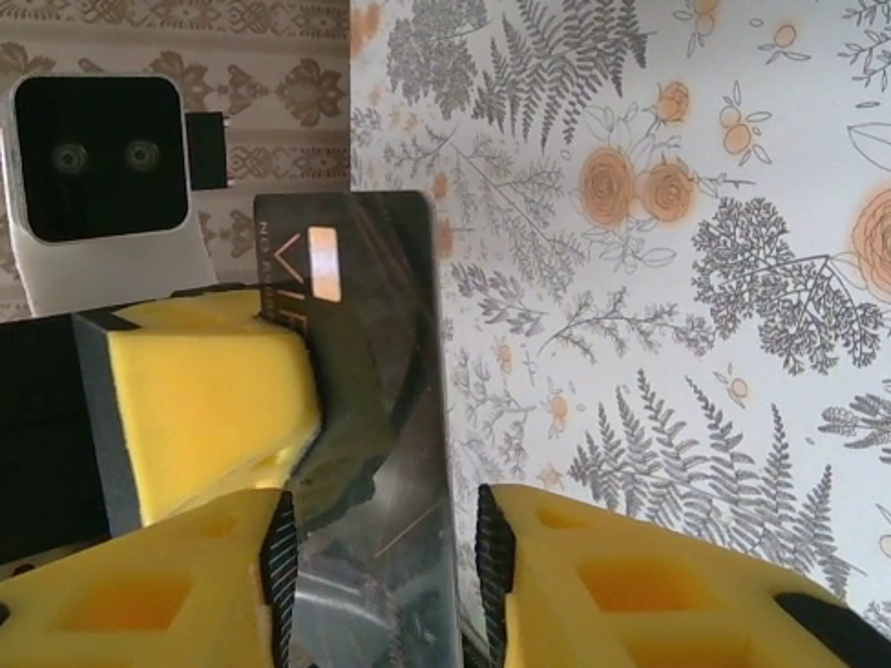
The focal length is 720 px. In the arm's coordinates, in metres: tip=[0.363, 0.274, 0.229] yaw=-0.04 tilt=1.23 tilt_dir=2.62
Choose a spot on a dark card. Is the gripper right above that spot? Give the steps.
Dark card: at (364, 356)
Spot straight below the gripper: (448, 506)
Gap right in the picture ~ -0.010 m
Gap up in the picture ~ 0.020 m
Picture right, in the arm's axes = (cos(yaw), sin(yaw)) = (cos(-0.04), sin(-0.04)) = (0.999, -0.040)
Picture up, in the arm's axes = (-sin(yaw), cos(yaw)) = (0.040, 0.999)
Move = gap right * picture right + gap up * picture up = -0.010 * (0.999, -0.040) + 0.020 * (0.040, 0.999) = (-0.009, 0.020) m
Target = tip + move = (0.363, 0.274) + (-0.009, 0.020) = (0.354, 0.294) m
Distance to move = sqrt((-0.009)**2 + 0.020**2) = 0.022 m
Lined up (within 0.02 m)? 0.022 >= 0.02, so no
